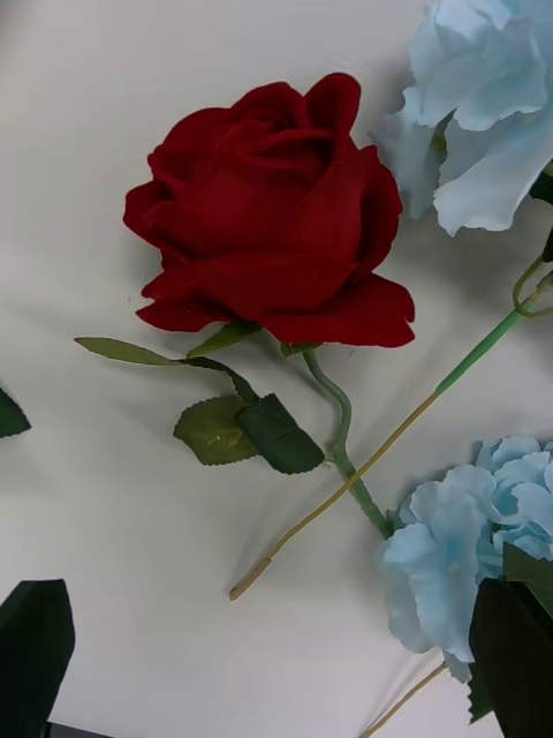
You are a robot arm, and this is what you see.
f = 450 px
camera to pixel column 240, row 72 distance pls Roughly 15.8cm from the viewpoint.
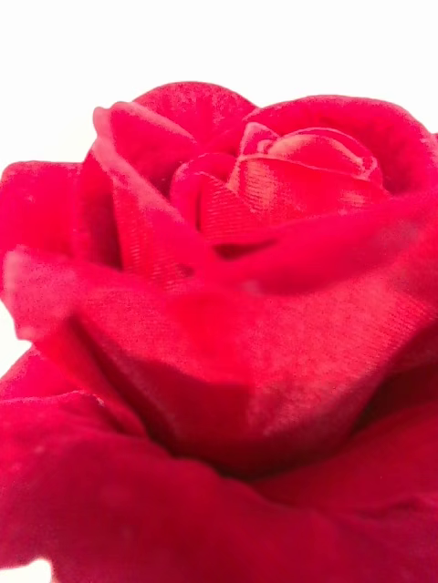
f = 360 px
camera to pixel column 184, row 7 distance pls Roughly 15.9cm from the viewpoint.
